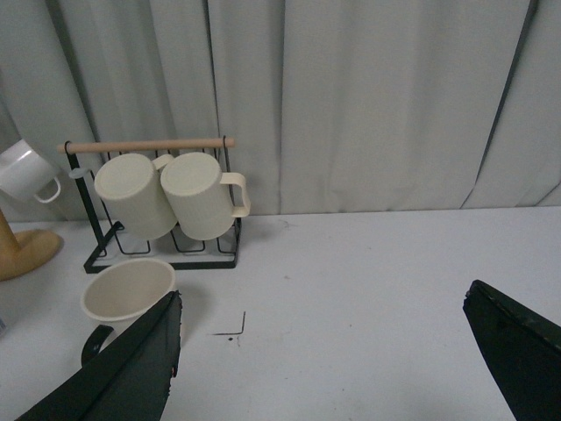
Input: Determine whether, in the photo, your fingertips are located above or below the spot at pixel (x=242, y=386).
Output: Above
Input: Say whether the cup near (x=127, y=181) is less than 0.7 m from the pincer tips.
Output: Yes
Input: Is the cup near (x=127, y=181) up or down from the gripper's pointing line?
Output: Down
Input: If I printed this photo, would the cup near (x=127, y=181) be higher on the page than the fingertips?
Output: Yes
